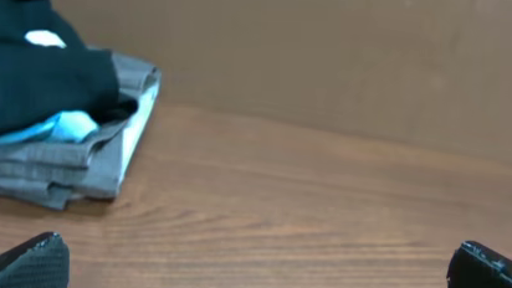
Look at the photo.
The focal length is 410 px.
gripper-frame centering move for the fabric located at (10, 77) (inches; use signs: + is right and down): (-8.3, 1.9)
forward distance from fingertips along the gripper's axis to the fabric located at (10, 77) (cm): 24.4
